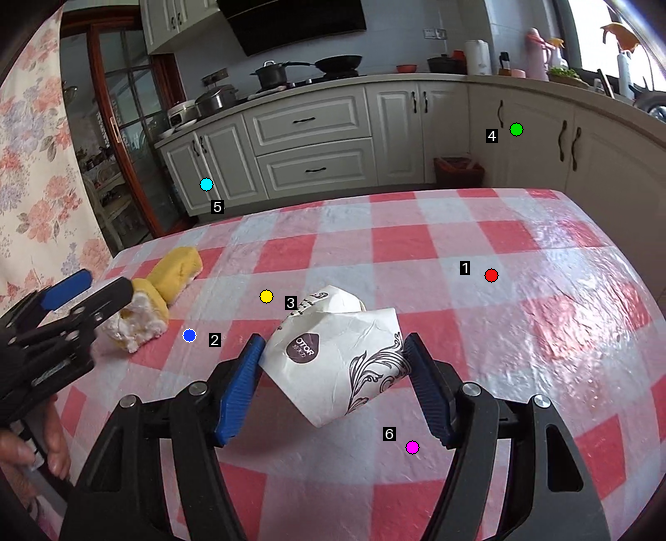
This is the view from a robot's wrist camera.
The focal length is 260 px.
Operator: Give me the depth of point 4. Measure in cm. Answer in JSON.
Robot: {"value_cm": 68.4}
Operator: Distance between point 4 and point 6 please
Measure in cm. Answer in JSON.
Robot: {"value_cm": 109.2}
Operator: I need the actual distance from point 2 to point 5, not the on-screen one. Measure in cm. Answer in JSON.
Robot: {"value_cm": 179.0}
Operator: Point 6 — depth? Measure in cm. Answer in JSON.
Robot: {"value_cm": 10.8}
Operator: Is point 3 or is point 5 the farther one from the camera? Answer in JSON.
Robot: {"value": "point 5"}
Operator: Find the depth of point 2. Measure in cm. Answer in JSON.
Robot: {"value_cm": 19.5}
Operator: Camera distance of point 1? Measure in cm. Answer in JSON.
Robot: {"value_cm": 18.3}
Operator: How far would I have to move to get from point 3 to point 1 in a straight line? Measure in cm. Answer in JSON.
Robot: {"value_cm": 19.1}
